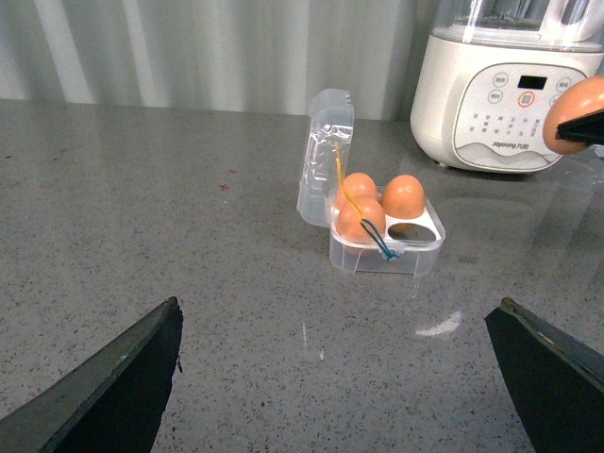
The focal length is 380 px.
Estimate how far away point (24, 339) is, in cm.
25.3
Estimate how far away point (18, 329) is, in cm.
26.0
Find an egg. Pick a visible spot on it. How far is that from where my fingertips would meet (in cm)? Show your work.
Where the fingertips would meet: pixel (334, 311), depth ≈ 10.2 cm
Egg: pixel (403, 198), depth ≈ 34.8 cm
Ahead = object depth − fingertip depth = 34.8 − 10.2 = 24.6 cm
Right of the fingertips ≈ 8.5 cm
Down from the fingertips ≈ -5.2 cm
Straight-line distance = √(ahead² + right² + down²) = √(24.6² + 8.5² + (-5.2)²) = 26.5 cm
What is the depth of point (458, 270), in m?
0.345
